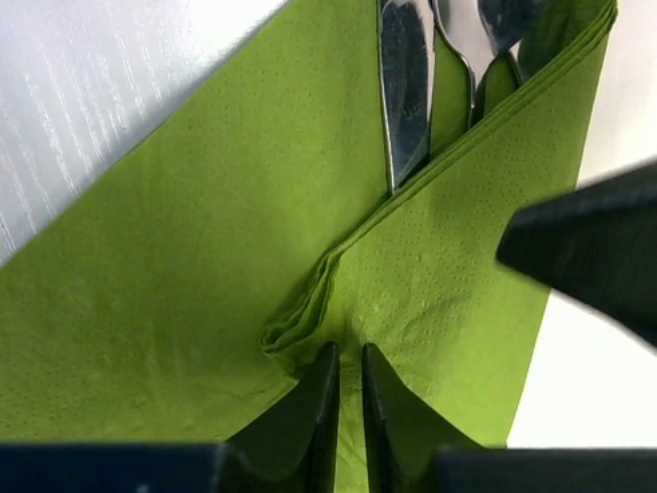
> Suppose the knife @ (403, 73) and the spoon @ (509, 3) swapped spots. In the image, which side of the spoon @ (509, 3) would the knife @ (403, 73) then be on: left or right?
Right.
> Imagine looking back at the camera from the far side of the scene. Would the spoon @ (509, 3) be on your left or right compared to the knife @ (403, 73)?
Left.
